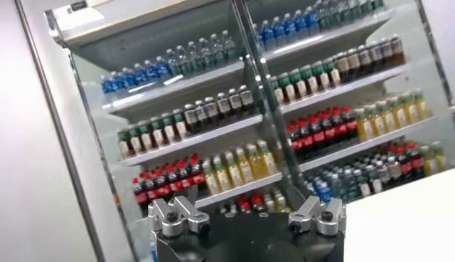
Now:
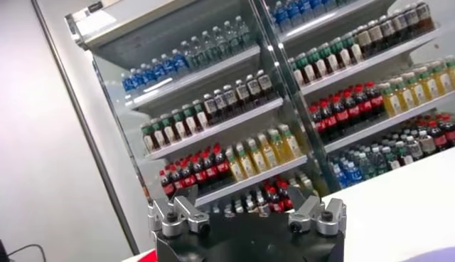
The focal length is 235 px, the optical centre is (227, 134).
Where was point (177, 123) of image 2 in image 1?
[155, 131]
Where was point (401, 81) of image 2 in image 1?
[374, 108]
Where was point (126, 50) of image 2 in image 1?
[108, 52]
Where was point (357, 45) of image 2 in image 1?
[336, 71]
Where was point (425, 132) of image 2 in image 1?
[393, 158]
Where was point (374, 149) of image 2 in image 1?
[346, 171]
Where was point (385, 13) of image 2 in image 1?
[363, 43]
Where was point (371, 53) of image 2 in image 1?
[348, 79]
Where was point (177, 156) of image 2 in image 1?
[153, 164]
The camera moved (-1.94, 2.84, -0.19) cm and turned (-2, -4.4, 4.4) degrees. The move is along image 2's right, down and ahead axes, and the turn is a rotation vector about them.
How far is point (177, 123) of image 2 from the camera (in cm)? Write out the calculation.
In image 1: (155, 131)
Lens distortion: small
With the camera's turn undone = (155, 131) rotated by (2, 4.4, -4.4) degrees = (174, 128)
Disparity in y = 128 - 123 = 5 px, too small to triangulate
Estimated depth: about 141.3 cm
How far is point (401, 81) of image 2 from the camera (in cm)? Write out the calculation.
In image 1: (374, 108)
Lens distortion: small
With the camera's turn undone = (374, 108) rotated by (2, 4.4, -4.4) degrees = (398, 85)
Disparity in y = 85 - 81 = 4 px, too small to triangulate
Estimated depth: about 133.9 cm
